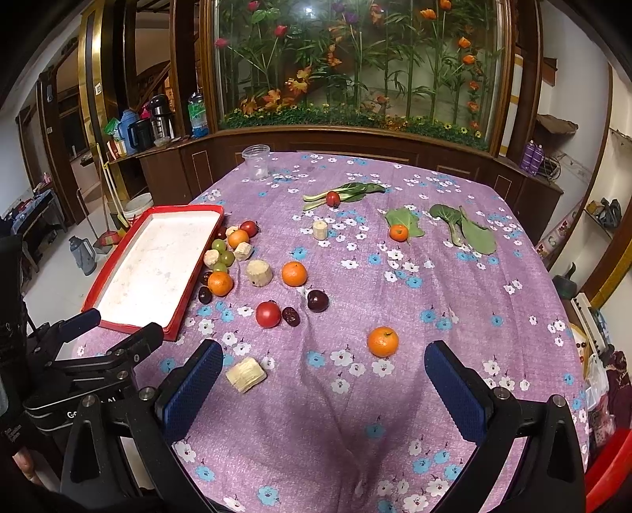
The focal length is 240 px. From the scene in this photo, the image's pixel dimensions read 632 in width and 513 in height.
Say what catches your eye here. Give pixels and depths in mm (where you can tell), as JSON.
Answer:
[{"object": "small tomato", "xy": [333, 199], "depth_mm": 495}, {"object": "red tomato", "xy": [268, 314], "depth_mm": 286}, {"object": "red-rimmed white tray", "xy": [186, 292], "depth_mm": 303}, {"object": "small orange", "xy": [398, 233], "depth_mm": 411}, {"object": "dark plum", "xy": [317, 300], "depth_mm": 307}, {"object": "clear plastic cup", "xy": [257, 161]}]

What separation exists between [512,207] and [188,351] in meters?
1.759

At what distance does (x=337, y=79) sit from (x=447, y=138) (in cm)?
73.9

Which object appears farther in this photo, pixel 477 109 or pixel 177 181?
pixel 177 181

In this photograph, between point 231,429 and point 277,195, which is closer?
point 231,429

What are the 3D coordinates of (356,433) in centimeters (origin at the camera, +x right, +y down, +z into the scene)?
(3.5, 16.5, 20.6)

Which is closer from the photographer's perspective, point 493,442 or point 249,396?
point 493,442

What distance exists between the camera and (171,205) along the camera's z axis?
151.2cm

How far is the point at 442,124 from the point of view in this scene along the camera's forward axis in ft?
3.760

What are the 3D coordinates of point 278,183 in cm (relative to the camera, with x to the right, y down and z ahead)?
(-11.5, -23.0, 59.9)

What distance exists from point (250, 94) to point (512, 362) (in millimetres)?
1686

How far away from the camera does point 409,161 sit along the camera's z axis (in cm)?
128.8

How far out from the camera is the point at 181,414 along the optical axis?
0.064 meters

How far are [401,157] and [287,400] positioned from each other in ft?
4.647

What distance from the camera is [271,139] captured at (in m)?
1.288

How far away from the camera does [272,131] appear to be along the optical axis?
124.1 cm

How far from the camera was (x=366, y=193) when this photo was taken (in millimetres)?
557

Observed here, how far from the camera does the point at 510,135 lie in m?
1.086
